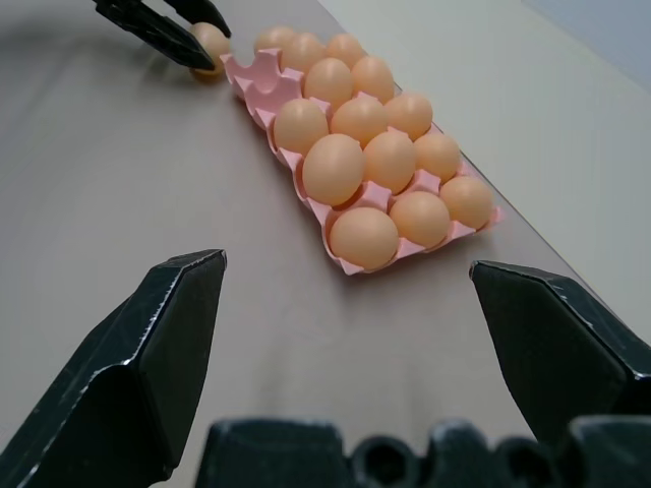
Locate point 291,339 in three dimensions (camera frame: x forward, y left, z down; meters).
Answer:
(0.240, 0.017, 0.057)

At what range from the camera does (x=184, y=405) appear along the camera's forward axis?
0.236 feet

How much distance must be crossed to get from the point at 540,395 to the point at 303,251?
0.221 meters

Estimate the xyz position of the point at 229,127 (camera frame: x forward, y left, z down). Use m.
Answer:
(0.354, 0.080, -0.102)

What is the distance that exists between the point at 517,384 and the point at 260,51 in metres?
0.325

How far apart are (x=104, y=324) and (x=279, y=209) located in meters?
0.249

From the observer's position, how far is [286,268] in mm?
274

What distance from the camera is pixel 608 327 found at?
6.3 centimetres

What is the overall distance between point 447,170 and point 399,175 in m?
0.042

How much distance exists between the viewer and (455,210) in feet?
0.913

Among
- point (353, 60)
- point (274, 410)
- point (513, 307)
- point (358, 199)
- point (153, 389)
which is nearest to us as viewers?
point (153, 389)

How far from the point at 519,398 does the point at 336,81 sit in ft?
0.946

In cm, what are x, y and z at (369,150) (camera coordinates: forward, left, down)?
(28.7, -3.5, -6.6)

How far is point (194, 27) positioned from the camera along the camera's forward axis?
1.190 feet

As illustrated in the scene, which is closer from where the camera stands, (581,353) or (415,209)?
(581,353)

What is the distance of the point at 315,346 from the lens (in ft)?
0.787

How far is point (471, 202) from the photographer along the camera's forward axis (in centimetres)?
27.6

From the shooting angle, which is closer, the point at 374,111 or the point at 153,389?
the point at 153,389

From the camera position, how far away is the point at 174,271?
2.86 inches

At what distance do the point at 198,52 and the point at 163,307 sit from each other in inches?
13.17

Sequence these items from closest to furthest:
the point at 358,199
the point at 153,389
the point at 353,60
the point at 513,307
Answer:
the point at 153,389, the point at 513,307, the point at 358,199, the point at 353,60

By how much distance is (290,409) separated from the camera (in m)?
0.215

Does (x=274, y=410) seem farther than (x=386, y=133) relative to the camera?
No
